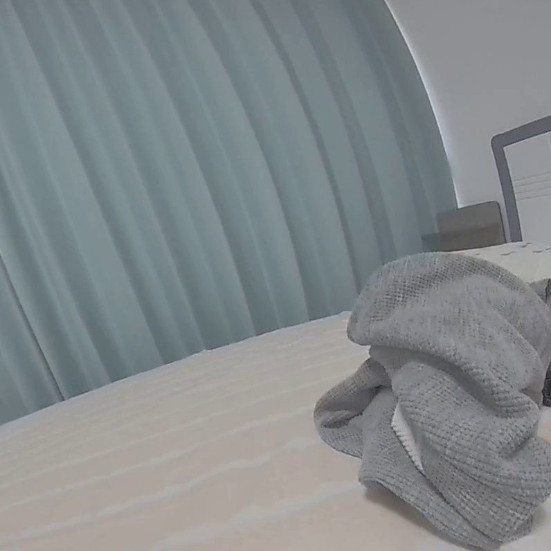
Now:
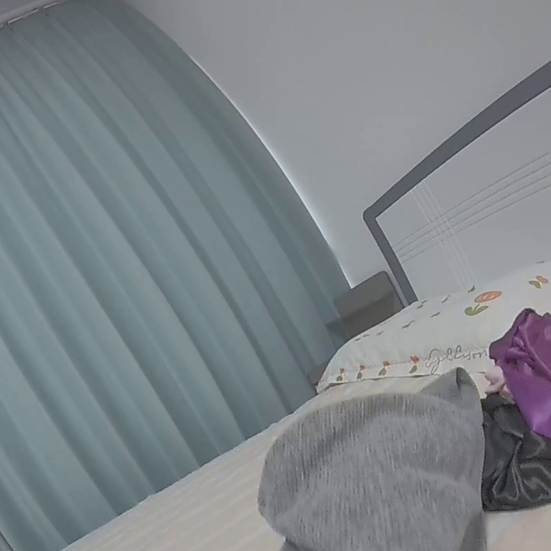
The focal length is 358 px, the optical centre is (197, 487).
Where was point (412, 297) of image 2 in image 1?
[517, 236]
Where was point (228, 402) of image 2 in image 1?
[303, 282]
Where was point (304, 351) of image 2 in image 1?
[393, 256]
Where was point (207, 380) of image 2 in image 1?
[287, 255]
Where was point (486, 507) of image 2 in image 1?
[545, 396]
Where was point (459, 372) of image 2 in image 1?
[550, 285]
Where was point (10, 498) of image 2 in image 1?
[63, 331]
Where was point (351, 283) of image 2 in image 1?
[460, 203]
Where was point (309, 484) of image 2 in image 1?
[406, 303]
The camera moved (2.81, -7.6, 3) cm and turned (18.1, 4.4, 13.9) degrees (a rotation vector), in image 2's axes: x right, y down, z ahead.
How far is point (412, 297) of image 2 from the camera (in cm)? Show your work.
In image 1: (517, 236)
Lens distortion: too large to triangulate
Estimated depth: about 101.7 cm
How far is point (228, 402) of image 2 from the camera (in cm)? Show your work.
In image 1: (303, 282)
Lens distortion: too large to triangulate
Estimated depth: about 133.5 cm
